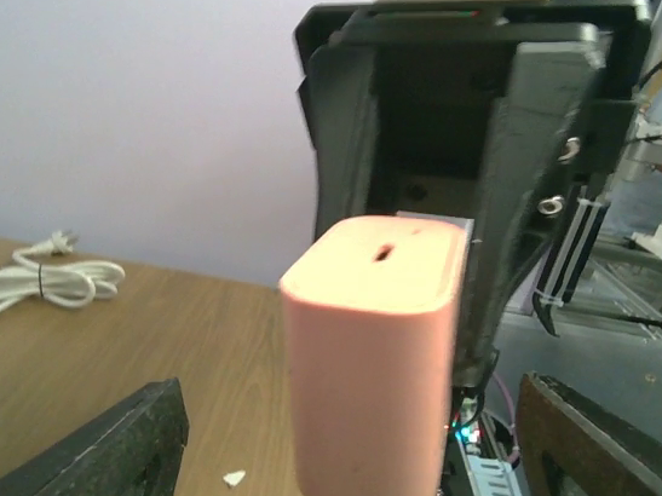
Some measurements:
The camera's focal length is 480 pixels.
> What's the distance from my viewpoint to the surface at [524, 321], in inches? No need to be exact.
It's about 29 inches away.
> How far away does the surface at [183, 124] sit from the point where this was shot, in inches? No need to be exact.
I'd estimate 26 inches.
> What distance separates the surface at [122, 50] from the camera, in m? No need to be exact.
0.62 metres.
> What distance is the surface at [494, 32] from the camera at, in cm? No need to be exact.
The depth is 12 centimetres.
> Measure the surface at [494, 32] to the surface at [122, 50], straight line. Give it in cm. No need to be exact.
Close to 63 centimetres.
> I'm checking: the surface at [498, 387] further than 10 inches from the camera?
yes
